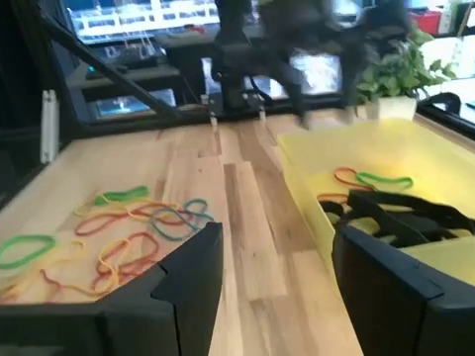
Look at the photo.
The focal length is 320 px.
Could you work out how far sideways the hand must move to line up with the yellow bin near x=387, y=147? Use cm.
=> 18 right
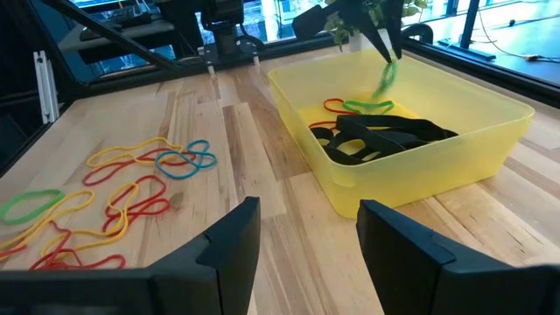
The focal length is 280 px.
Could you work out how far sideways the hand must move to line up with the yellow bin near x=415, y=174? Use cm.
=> 9 right
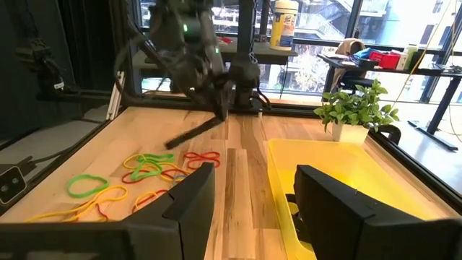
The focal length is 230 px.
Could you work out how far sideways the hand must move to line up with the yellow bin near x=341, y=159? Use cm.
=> 21 right
